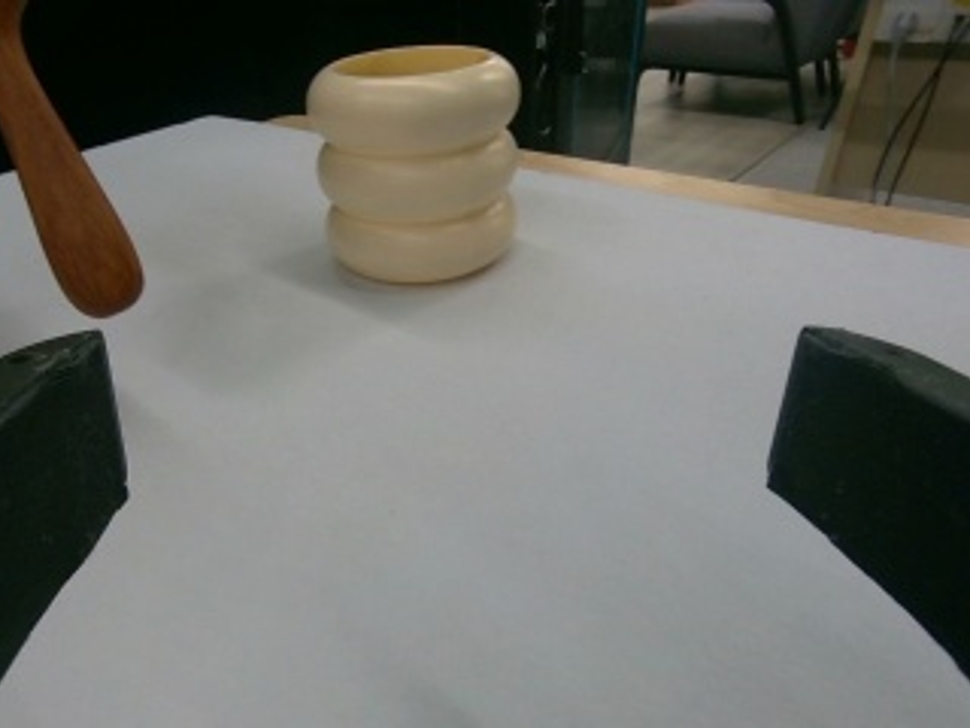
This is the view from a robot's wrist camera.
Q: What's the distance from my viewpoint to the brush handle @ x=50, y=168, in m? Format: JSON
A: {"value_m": 0.227}
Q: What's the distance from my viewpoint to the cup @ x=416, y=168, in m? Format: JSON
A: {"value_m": 0.302}
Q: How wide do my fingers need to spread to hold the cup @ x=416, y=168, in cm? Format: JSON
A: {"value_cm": 9.9}
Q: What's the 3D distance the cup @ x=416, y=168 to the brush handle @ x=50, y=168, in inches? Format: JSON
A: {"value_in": 5.9}
